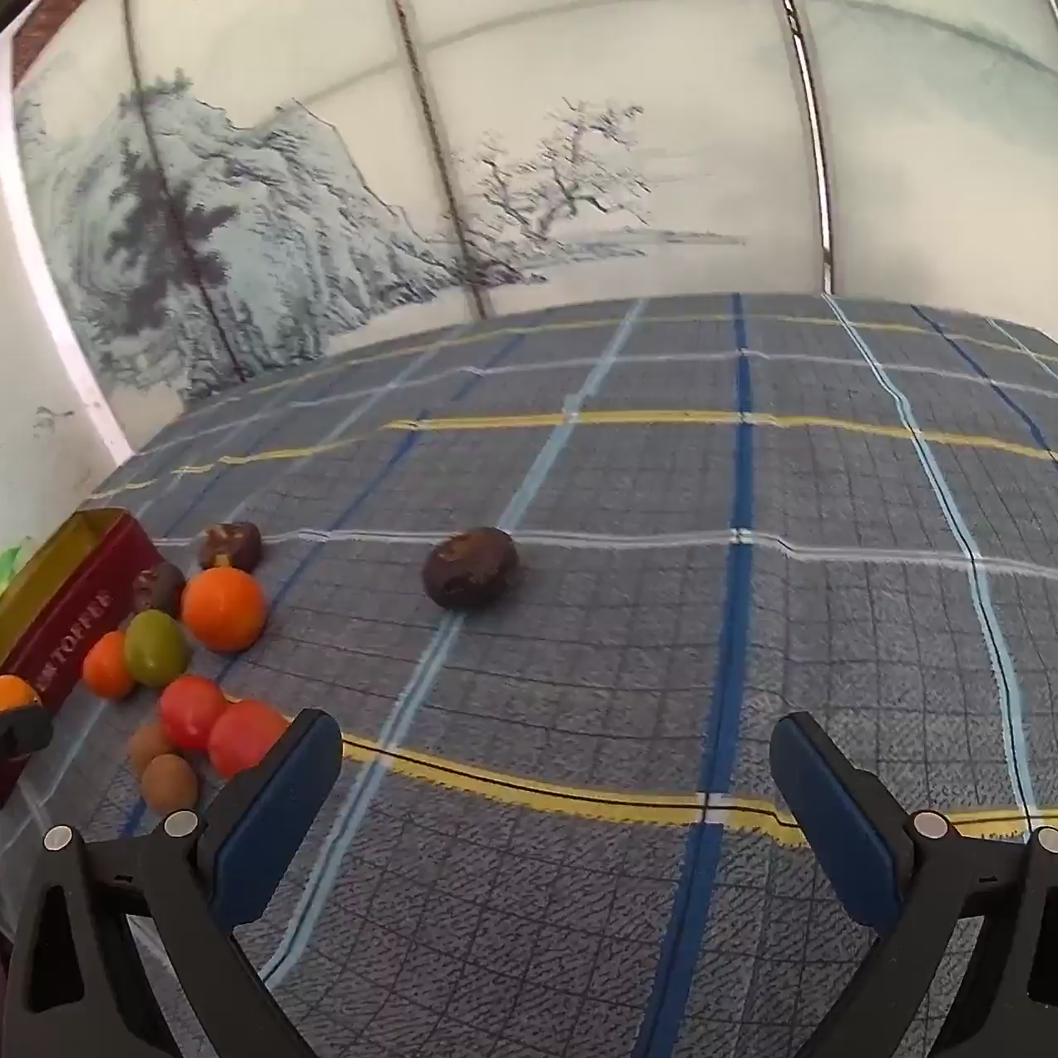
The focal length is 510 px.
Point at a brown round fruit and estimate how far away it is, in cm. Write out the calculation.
Position in the image: (470, 568)
Endpoints: (423, 584), (518, 557)
Apparent size = √((518 - 423)² + (584 - 557)²) = 99 px
Physical size ≈ 3.8 cm
Depth = focal length · physical size / apparent size = 510 · 3.8 / 99 = 19.6 cm
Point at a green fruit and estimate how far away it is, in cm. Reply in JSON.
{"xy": [156, 644], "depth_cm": 18.5}
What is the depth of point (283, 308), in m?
0.702
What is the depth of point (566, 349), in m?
0.411
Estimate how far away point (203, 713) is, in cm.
15.6
